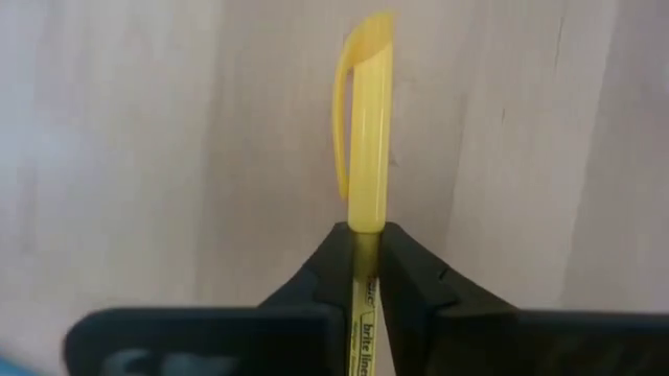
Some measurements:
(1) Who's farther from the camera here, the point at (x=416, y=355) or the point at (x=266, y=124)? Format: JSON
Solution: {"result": "point at (x=266, y=124)"}
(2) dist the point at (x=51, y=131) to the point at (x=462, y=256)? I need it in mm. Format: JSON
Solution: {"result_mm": 162}
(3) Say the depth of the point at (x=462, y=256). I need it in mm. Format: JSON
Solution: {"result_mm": 127}
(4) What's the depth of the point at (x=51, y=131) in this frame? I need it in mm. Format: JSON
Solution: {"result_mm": 127}
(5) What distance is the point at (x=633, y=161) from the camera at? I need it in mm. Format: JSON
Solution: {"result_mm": 124}
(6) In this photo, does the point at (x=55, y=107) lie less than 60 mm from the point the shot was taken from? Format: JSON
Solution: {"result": false}
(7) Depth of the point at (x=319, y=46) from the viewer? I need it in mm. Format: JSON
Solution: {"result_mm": 123}
